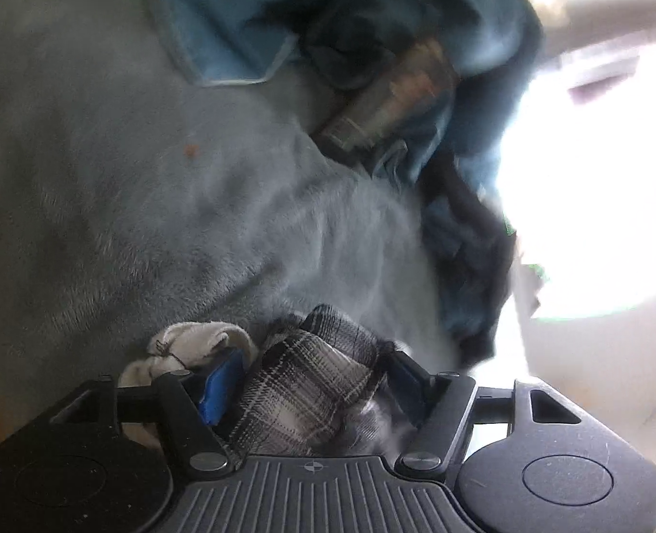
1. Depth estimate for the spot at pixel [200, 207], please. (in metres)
About 0.160m.
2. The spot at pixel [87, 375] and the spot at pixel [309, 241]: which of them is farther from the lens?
The spot at pixel [309, 241].
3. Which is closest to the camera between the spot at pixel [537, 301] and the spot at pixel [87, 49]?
The spot at pixel [87, 49].
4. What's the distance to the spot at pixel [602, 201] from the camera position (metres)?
About 2.009m.
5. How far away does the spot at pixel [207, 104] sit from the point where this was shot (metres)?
About 0.179m.
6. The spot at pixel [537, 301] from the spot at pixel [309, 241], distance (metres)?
About 2.474m.
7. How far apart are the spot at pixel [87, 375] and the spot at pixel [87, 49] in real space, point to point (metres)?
About 0.142m.
